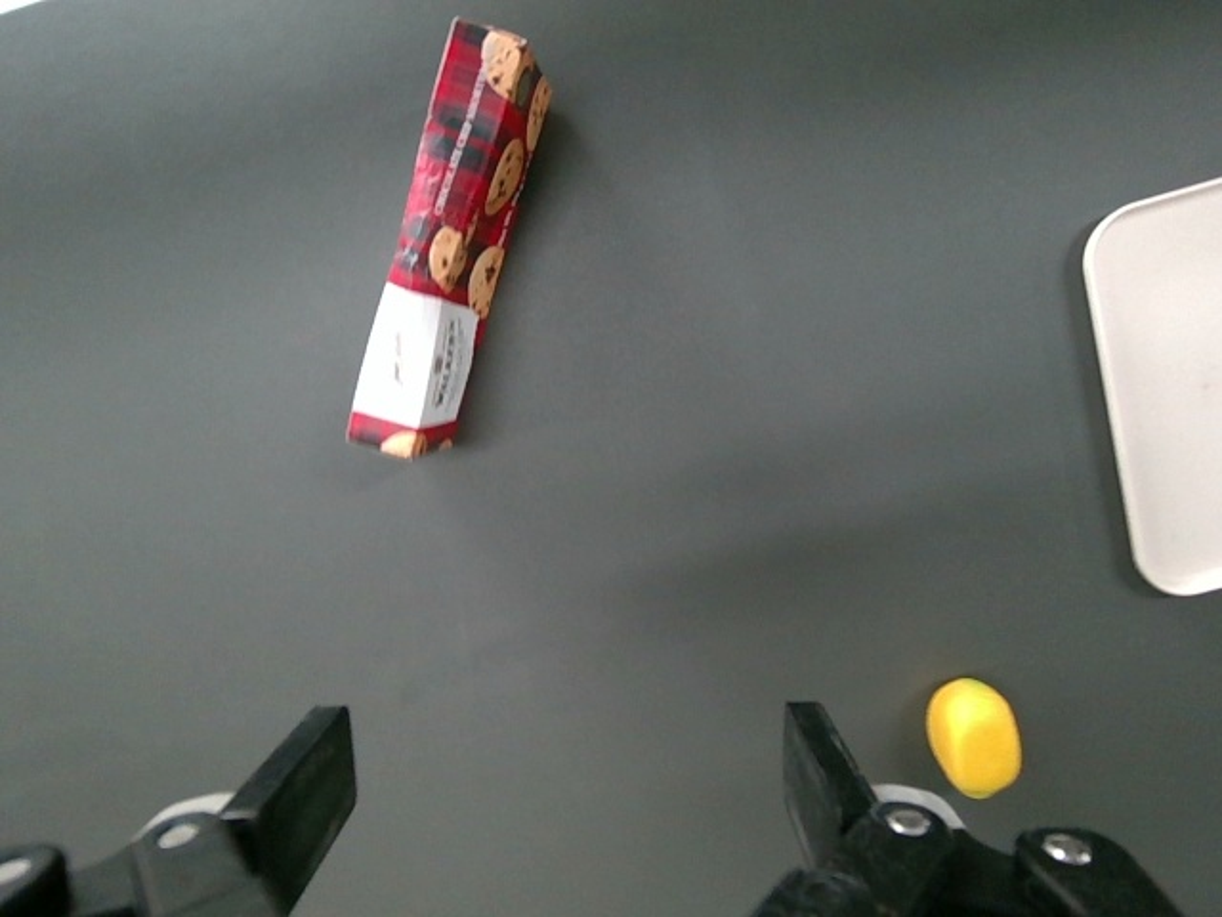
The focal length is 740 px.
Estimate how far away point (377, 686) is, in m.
0.525
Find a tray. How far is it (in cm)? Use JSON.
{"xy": [1159, 383], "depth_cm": 48.8}
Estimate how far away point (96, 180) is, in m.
0.480
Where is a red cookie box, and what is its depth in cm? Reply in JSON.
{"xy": [453, 234], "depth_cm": 40.3}
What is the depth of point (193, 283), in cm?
48.8
